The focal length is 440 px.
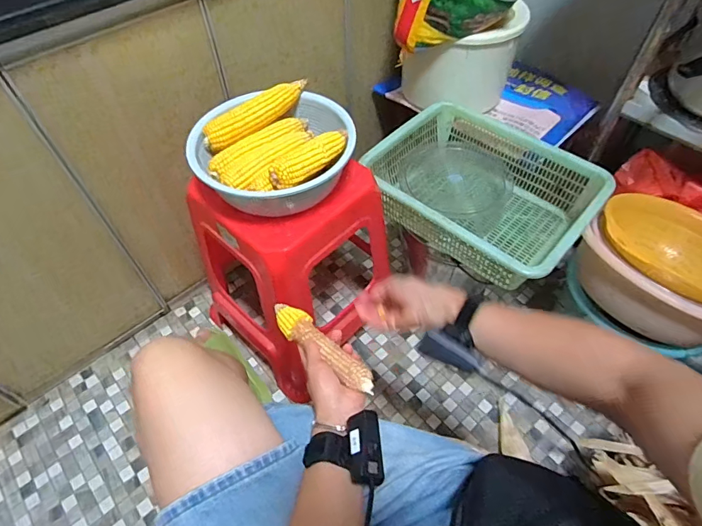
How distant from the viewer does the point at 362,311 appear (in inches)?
25.02

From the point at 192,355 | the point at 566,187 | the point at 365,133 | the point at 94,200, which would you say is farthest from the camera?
the point at 365,133

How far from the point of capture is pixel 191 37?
2.653ft

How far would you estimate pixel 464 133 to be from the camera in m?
1.074

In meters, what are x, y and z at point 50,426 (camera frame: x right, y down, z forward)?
(-0.724, 0.394, 1.053)

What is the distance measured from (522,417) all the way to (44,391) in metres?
1.167

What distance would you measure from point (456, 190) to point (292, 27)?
1.678 ft

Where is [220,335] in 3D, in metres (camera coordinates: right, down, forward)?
(-0.300, 0.166, 1.008)

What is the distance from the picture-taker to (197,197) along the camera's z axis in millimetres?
833

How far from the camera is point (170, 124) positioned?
894 mm

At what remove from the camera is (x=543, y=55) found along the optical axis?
165.9 cm

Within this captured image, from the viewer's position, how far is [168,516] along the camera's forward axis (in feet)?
1.417

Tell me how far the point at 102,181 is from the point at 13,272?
9.51 inches

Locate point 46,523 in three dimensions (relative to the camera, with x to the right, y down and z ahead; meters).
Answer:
(-0.648, 0.556, 0.933)

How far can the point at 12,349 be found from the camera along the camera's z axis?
0.958 m

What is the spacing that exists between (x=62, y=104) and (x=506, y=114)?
97.5 cm

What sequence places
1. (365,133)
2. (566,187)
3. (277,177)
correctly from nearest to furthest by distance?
(277,177)
(566,187)
(365,133)

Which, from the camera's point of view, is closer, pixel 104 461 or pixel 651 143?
pixel 104 461

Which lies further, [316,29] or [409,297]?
[316,29]

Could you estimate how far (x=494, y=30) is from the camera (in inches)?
37.63

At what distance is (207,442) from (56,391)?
2.934 feet

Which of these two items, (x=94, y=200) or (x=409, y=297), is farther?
(x=94, y=200)

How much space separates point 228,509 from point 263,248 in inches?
16.95
